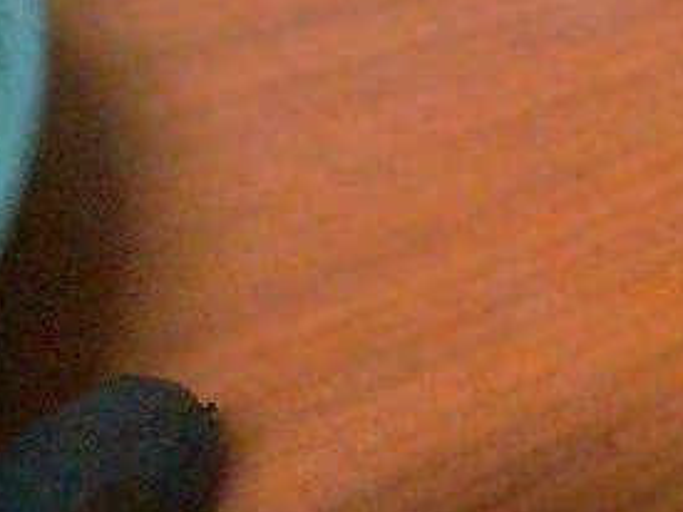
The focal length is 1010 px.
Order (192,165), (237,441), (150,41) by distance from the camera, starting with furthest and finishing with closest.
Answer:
(150,41), (192,165), (237,441)

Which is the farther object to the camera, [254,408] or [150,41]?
[150,41]

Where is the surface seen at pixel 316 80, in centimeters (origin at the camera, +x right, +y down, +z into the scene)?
(-0.3, -2.6, 15.4)

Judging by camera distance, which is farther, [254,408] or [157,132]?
[157,132]

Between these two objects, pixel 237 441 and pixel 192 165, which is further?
pixel 192 165

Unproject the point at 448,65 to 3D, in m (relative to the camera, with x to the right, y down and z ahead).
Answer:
(0.017, -0.029, 0.157)

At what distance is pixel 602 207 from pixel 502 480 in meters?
0.05

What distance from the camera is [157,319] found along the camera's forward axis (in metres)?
0.12

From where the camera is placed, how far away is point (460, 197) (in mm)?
135

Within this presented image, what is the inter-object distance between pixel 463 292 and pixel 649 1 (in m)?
0.08

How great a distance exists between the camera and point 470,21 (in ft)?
0.55

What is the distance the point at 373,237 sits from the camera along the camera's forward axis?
130 mm

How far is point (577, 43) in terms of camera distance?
0.16 meters

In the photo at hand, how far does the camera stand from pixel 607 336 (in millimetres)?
117

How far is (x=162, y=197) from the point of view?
13.6 centimetres

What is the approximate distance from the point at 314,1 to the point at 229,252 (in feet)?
0.20

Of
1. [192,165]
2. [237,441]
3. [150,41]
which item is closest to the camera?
[237,441]

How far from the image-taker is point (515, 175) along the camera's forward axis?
13.8cm

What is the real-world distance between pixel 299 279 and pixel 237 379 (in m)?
0.02

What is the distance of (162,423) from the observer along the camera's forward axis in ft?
0.28

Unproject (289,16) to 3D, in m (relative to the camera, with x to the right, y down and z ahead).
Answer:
(-0.008, -0.039, 0.168)

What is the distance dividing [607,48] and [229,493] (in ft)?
0.32
